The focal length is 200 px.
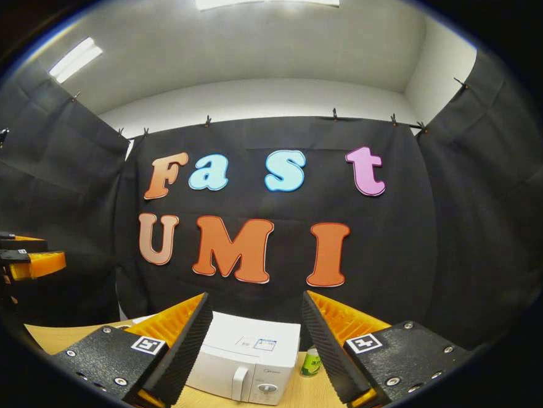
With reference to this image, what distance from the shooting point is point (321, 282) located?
0.707 m

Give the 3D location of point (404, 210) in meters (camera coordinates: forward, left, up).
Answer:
(0.738, -0.604, -0.031)

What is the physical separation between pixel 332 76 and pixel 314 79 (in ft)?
0.726

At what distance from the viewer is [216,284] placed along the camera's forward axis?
76.5 centimetres

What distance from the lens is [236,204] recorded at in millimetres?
863

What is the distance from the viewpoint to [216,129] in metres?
1.071

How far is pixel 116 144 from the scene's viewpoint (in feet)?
3.385

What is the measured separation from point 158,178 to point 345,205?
3.277 feet

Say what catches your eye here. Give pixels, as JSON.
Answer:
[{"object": "round knob", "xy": [265, 387]}, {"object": "green bottle", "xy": [312, 363]}]

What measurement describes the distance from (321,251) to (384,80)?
2245 millimetres

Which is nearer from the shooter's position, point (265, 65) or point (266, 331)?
point (266, 331)

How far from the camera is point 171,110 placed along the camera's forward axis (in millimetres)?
1721

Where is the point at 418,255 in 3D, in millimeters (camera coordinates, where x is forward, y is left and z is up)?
(660, -657, -252)

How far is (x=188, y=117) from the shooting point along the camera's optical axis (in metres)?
1.645

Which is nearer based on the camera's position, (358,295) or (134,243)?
(358,295)

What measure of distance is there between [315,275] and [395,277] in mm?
359

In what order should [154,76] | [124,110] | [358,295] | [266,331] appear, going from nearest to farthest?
1. [266,331]
2. [358,295]
3. [154,76]
4. [124,110]

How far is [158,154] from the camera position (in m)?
1.072
